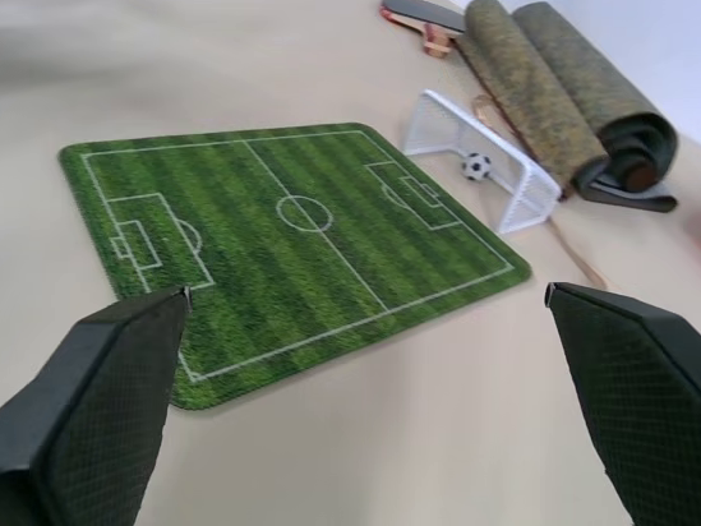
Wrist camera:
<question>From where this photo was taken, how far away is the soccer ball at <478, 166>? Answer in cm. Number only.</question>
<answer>39.1</answer>
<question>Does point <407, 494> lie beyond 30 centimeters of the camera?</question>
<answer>No.</answer>
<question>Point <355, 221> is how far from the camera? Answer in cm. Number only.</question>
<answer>31.3</answer>
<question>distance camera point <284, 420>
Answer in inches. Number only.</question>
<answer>7.8</answer>
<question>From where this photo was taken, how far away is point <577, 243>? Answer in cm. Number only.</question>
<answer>36.6</answer>
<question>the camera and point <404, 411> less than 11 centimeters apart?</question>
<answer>No.</answer>
